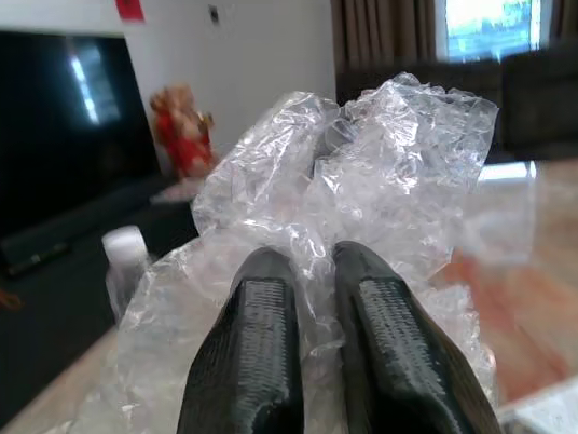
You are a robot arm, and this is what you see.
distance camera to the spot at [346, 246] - 92 millimetres
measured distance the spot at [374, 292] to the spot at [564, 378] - 302 millimetres
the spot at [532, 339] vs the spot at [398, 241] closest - The spot at [398, 241]
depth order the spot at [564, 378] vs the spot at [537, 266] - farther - The spot at [537, 266]
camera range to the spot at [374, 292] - 70 millimetres
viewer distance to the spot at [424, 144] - 121 millimetres
